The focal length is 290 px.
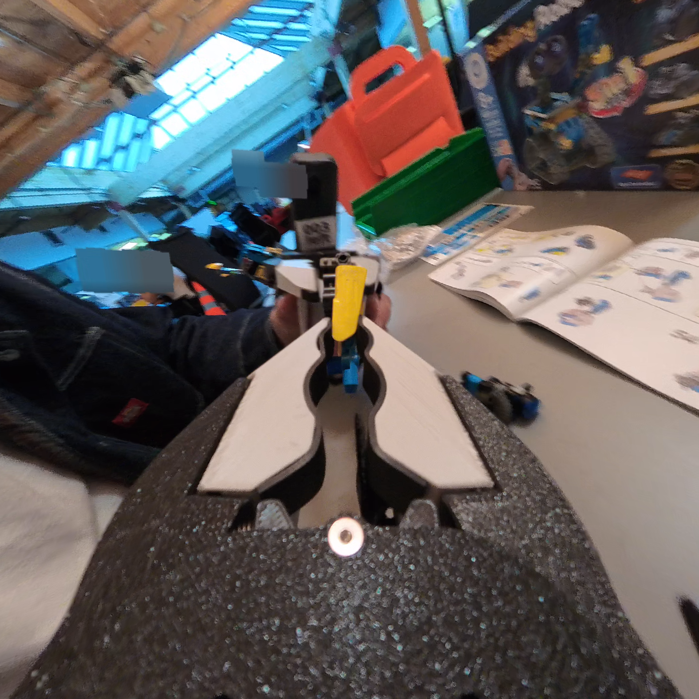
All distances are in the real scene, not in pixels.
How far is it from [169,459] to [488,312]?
1.033 feet

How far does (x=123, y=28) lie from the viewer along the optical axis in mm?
3354

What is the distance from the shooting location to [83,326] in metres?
0.335

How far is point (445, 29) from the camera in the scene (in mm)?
2139

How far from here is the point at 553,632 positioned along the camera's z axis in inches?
1.62

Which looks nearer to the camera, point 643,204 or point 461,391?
point 461,391

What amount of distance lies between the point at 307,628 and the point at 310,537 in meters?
0.012

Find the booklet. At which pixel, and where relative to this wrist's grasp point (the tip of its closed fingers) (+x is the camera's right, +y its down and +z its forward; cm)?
(605,287), offset (20.9, -3.5, 8.7)

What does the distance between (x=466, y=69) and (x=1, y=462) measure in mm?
747

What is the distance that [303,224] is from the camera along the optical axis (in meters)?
0.281

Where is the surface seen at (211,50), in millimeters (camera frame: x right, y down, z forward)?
(-2243, -4850, 4761)

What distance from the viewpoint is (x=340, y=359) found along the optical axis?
0.143 meters

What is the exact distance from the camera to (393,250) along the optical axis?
498mm

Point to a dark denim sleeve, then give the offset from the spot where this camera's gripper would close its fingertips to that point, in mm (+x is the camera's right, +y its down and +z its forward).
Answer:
[212,340], offset (-191, 3, 259)

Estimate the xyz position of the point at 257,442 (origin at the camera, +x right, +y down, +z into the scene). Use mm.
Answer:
(-23, 23, 73)

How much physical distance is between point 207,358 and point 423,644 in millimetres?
424

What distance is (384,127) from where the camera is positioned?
2.208 feet

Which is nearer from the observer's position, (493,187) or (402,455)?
(402,455)

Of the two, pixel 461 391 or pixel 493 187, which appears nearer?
pixel 461 391
